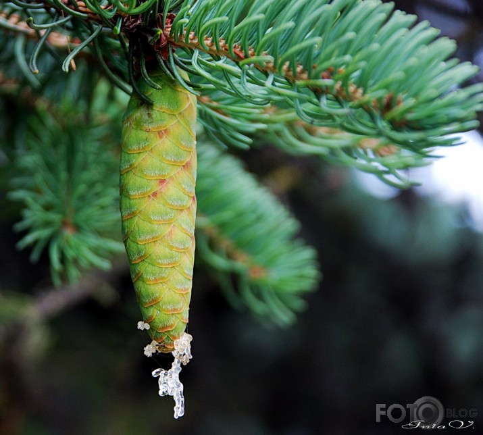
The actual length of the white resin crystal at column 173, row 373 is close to 24 millimetres.
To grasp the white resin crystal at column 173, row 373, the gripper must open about 7 millimetres.
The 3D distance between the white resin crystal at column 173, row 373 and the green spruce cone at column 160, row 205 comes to 48 millimetres.
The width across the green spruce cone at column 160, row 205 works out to 21 millimetres.
